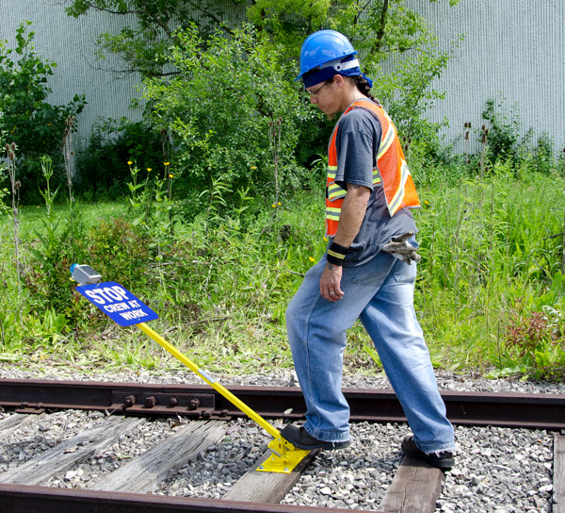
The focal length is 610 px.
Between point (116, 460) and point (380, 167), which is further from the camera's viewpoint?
point (116, 460)

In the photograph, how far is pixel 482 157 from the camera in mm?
5711

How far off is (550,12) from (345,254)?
1723cm

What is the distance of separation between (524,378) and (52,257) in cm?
422

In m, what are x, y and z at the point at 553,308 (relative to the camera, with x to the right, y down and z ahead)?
(2.10, 0.41, 4.77)

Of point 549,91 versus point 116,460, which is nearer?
point 116,460

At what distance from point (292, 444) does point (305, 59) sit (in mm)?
1889

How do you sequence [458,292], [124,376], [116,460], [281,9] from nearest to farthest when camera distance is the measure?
[116,460]
[124,376]
[458,292]
[281,9]

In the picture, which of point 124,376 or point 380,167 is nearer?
point 380,167

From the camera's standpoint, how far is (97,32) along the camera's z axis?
21266mm

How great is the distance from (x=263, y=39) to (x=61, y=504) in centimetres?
807

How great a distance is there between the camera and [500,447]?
328 cm

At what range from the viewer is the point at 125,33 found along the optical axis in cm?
1916

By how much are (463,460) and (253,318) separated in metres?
2.80

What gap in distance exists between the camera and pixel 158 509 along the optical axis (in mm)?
2527

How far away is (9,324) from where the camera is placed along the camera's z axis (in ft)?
18.0

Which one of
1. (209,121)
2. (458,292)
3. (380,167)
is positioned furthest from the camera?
(209,121)

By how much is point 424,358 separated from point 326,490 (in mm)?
777

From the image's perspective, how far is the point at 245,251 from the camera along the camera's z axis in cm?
627

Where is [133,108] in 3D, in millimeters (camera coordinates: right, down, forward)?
(-5034, -4971, 20719)

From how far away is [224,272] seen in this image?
19.5 feet

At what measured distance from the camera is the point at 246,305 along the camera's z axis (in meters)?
5.83

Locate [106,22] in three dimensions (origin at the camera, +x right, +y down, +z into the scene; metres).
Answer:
(-6.03, -8.04, 21.09)
